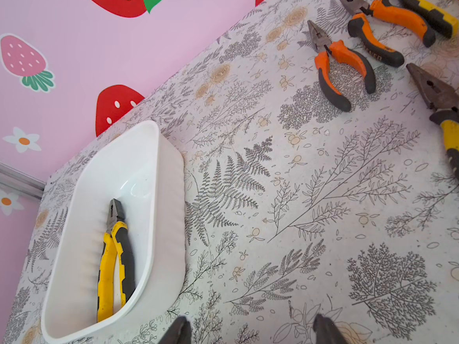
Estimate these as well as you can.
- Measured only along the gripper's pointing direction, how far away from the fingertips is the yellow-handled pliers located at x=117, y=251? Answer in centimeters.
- 20 centimeters
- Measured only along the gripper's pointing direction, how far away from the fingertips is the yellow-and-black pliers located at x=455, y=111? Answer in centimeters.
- 15 centimeters
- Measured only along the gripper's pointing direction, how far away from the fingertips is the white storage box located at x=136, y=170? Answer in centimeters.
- 31 centimeters
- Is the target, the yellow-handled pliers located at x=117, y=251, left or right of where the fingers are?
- Left
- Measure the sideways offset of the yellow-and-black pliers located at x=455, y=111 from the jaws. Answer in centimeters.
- 16 centimeters to the right
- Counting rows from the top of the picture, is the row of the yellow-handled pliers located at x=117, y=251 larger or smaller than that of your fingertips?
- Smaller
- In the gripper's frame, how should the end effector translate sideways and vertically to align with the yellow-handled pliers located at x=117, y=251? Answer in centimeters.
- 18 centimeters to the left and 14 centimeters down
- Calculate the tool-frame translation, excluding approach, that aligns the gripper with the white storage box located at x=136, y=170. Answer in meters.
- 0.19 meters to the left and 0.09 meters down
